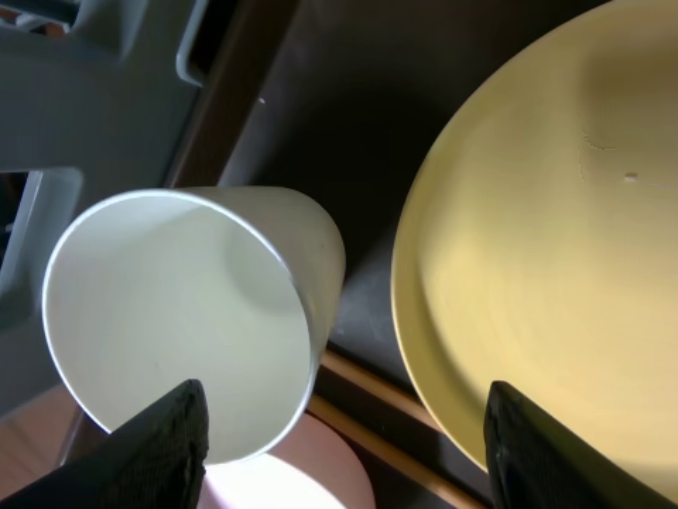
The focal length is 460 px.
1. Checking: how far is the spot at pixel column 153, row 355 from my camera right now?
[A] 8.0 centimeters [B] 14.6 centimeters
B
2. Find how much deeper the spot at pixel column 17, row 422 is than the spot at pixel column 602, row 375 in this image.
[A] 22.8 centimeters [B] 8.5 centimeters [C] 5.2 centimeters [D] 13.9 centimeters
B
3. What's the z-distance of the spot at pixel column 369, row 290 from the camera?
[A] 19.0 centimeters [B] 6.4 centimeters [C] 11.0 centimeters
A
